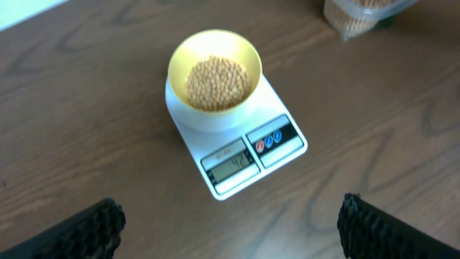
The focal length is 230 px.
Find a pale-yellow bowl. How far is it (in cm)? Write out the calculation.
Location: (221, 43)
Edges: (168, 71), (261, 71)
Size in pixels = 261 - 168 = 93 px
Real size ~ 12.0 cm
Distance from the camera = focal length * real size / size in pixels = 230 * 12.0 / 93 = 29.7 cm
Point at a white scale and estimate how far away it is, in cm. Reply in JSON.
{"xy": [240, 153], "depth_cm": 32.7}
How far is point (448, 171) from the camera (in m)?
0.33
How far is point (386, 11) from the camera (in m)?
0.33
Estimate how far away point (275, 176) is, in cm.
33.4
